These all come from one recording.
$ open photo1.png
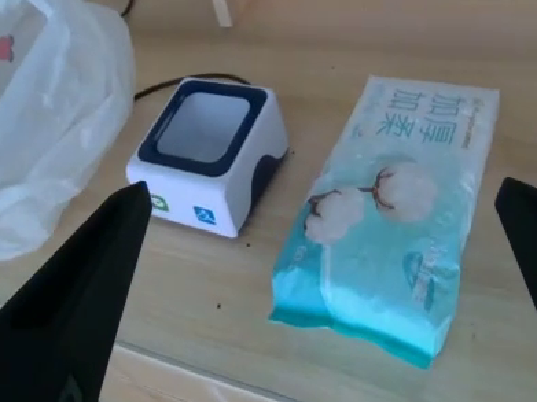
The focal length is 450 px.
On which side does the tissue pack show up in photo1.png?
right

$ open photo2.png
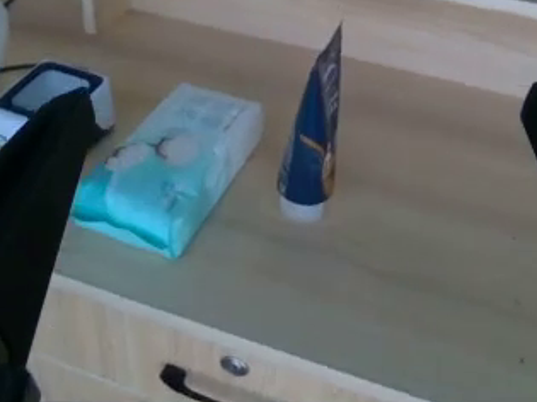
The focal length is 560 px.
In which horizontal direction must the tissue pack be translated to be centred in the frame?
right

